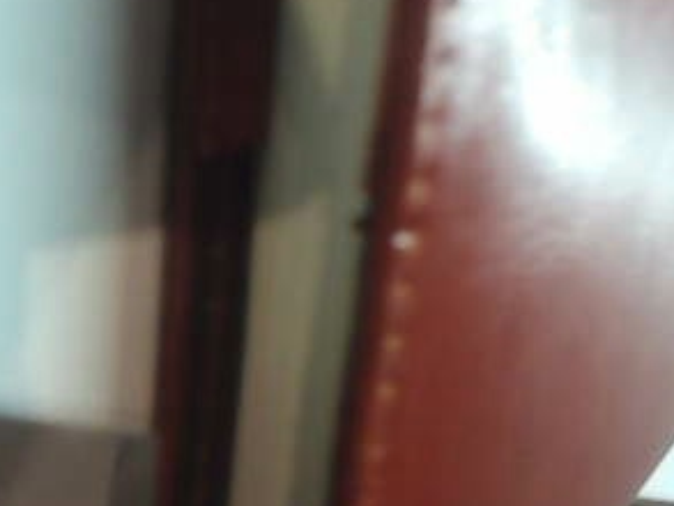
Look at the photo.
Query: Of the two, the spot at pixel (353, 392) and the red cover at pixel (608, 157), which is closest to the camera?
Result: the spot at pixel (353, 392)
Query: Of the two, the spot at pixel (486, 33) and the spot at pixel (500, 401), which is closest to the camera?
Result: the spot at pixel (486, 33)
Query: Based on this photo, what's the distance between the red cover at pixel (608, 157) and the spot at pixel (353, 392)?
Result: approximately 4.0cm
Query: The spot at pixel (360, 175) is how far from the camera?
Result: approximately 7.0cm
